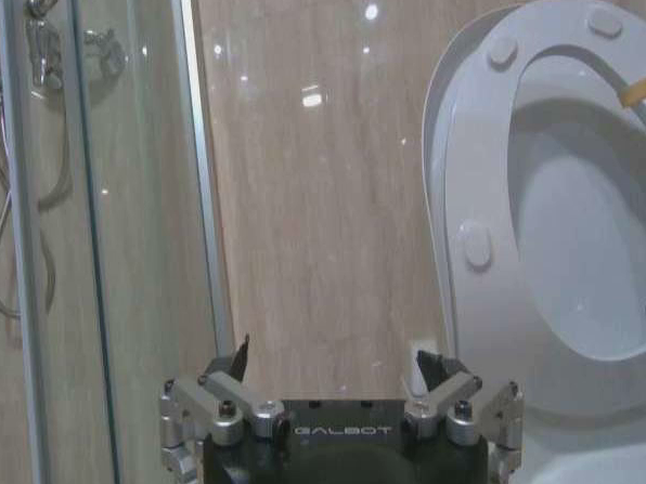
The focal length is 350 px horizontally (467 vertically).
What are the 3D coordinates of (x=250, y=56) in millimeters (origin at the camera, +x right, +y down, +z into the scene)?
(-178, -343, 879)

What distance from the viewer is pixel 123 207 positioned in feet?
1.81

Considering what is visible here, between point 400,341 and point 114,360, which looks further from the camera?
point 400,341

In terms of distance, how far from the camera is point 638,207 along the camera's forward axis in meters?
0.49

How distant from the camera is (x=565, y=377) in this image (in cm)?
39.4

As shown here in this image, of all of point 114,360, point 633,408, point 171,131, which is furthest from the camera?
point 171,131

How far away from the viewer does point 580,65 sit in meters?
0.49

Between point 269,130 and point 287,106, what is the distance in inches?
2.45

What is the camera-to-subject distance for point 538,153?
54.2 cm

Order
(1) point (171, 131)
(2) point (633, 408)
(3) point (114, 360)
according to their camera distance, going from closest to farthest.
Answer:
(2) point (633, 408) < (3) point (114, 360) < (1) point (171, 131)

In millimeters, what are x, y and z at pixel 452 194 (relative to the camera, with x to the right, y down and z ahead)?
(160, -44, 437)

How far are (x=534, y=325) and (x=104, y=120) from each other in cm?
60.7

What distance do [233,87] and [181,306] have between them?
418mm

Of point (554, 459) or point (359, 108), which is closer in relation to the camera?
point (554, 459)

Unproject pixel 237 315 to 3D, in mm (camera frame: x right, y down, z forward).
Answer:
(-195, 127, 810)

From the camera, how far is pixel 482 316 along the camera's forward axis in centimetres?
39.7

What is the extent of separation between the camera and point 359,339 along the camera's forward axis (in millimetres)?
784

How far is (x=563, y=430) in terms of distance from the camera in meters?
0.41

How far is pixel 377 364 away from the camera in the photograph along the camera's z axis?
771 millimetres

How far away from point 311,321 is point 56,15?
22.94 inches

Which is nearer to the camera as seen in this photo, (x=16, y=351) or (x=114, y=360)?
(x=114, y=360)

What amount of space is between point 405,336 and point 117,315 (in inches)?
21.90

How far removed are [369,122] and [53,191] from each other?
2.047 ft
